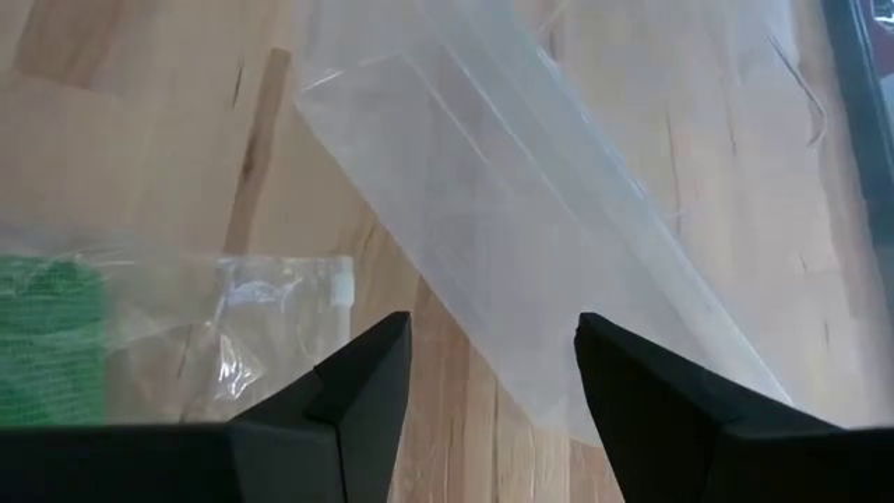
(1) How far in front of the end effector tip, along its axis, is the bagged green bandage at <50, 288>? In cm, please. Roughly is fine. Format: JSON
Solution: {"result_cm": 5}
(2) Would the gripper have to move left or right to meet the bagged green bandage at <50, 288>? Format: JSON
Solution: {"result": "left"}
